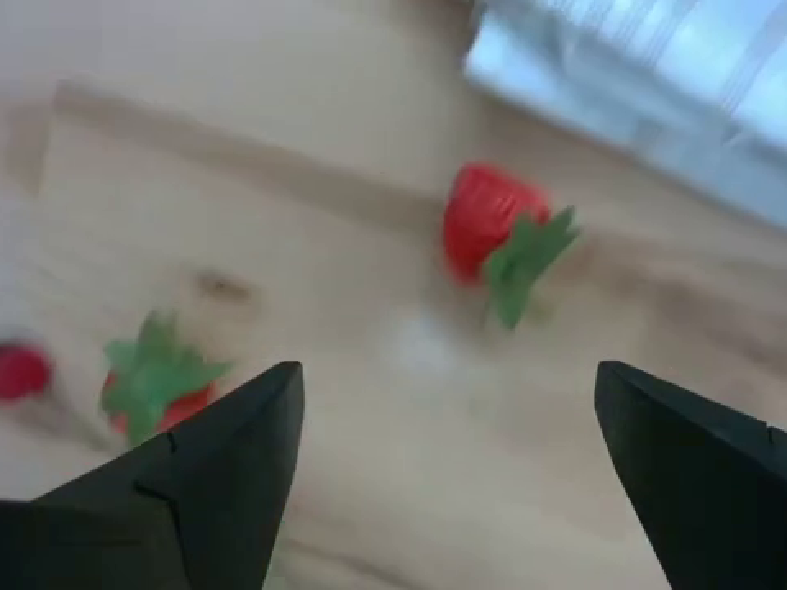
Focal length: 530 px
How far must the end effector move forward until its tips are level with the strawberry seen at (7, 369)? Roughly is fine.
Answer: The strawberry seen at (7, 369) is 6 centimeters ahead.
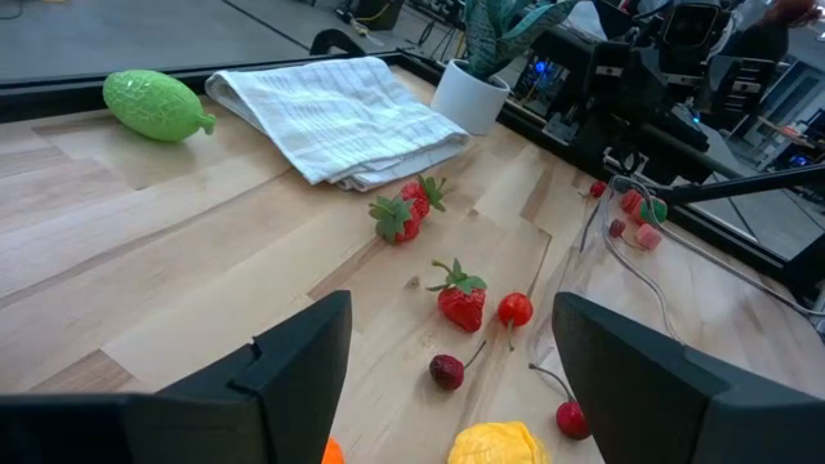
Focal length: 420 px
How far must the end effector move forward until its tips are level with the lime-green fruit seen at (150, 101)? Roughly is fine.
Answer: The lime-green fruit seen at (150, 101) is 21 centimeters ahead.
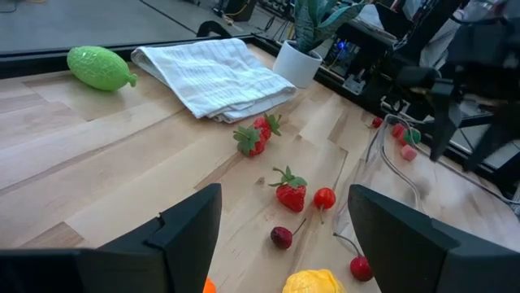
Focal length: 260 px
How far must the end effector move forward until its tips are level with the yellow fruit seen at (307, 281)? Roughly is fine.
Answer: The yellow fruit seen at (307, 281) is 5 centimeters ahead.
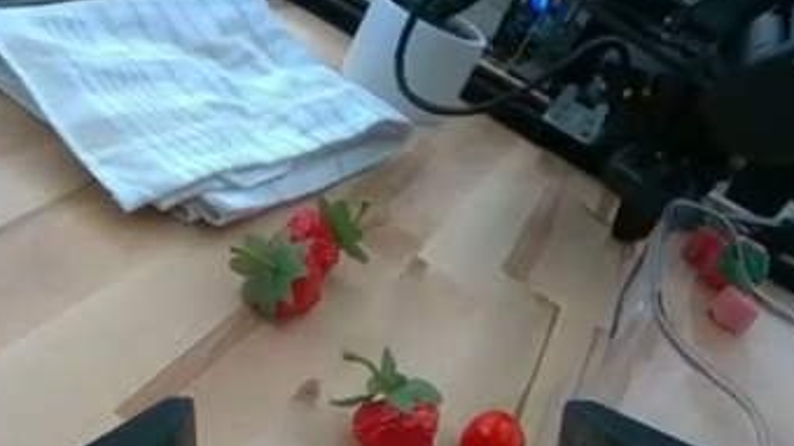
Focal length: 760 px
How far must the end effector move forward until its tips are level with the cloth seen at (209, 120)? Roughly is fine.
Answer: The cloth seen at (209, 120) is 30 centimeters ahead.
